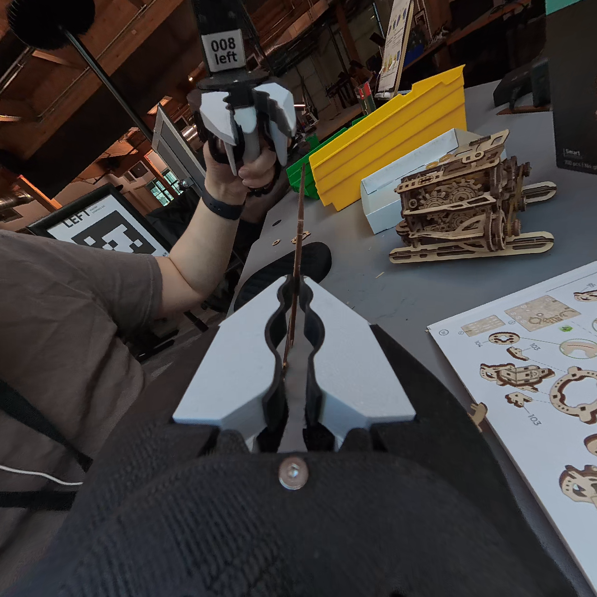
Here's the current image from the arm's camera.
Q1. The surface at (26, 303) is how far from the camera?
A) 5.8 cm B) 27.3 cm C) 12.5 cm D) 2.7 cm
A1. B

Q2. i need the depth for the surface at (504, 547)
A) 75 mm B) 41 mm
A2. B

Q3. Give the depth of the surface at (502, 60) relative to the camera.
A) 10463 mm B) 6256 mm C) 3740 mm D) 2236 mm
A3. D

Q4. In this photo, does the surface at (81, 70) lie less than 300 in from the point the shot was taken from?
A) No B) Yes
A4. B

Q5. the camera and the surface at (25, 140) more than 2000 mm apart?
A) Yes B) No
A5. A

